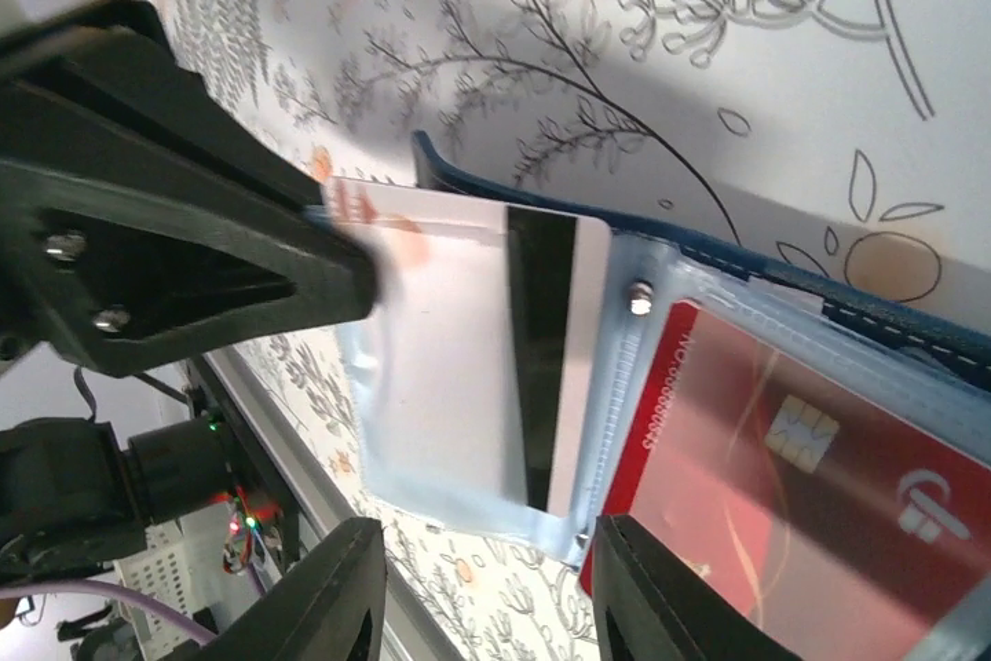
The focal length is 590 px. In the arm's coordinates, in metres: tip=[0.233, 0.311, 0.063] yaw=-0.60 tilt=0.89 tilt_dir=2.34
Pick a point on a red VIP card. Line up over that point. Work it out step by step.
Red VIP card: pixel (840, 522)
Going straight down, the gripper lands at: (643, 470)
Error right in the picture ≈ 0.035 m
Error up in the picture ≈ 0.005 m, ignoring height (the point only appears below the landing spot because of the viewpoint)
Picture right, in the arm's axes = (cos(yaw), sin(yaw)) = (cos(-0.60), sin(-0.60)) = (0.825, -0.565)
Picture up, in the arm's axes = (-sin(yaw), cos(yaw)) = (0.565, 0.825)
Move = error right × picture right + error up × picture up = 0.035 × (0.825, -0.565) + 0.005 × (0.565, 0.825) = (0.032, -0.016) m
New position = tip + move = (0.233, 0.311) + (0.032, -0.016) = (0.265, 0.295) m
Length of the move = √(0.032² + (-0.016)²) = 0.036 m
Lined up to begin with (within 0.02 m)? 0.036 ≥ 0.02, so no
